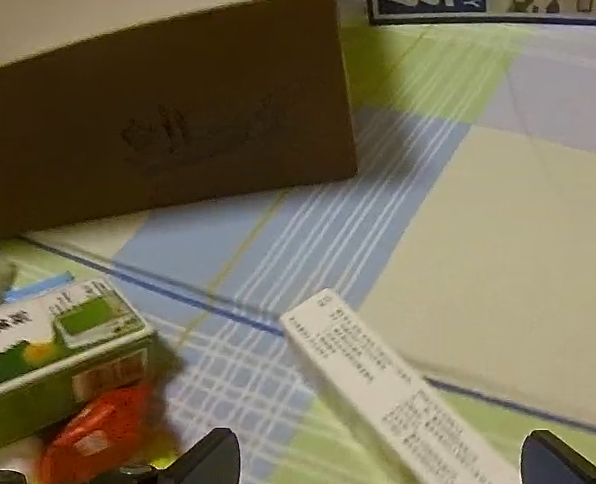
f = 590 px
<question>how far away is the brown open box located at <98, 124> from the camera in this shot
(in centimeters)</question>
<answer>30.3 cm</answer>
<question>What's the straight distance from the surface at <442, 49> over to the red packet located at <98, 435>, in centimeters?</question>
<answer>34.2 cm</answer>
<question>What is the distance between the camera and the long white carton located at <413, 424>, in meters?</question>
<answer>0.196 m</answer>
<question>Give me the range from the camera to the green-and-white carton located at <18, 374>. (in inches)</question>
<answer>8.9 in</answer>
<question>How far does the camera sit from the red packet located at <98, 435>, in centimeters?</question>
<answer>22.6 cm</answer>
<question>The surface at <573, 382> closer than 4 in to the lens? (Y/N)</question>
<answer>N</answer>
